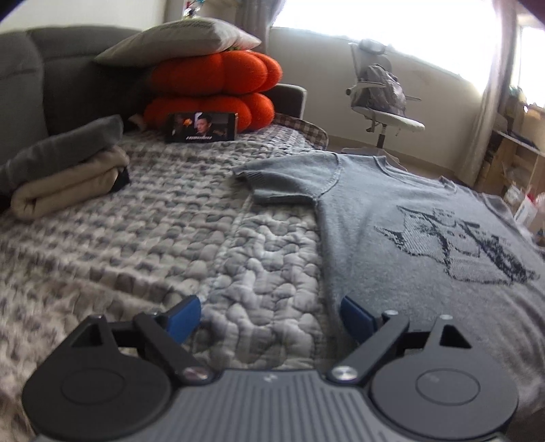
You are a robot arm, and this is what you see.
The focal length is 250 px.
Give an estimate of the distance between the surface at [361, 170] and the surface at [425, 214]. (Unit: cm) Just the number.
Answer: 14.0
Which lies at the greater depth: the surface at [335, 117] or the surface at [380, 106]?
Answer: surface at [335, 117]
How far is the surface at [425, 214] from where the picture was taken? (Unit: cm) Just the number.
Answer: 30.6
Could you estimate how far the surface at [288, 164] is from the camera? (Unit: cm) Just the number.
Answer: 37.1
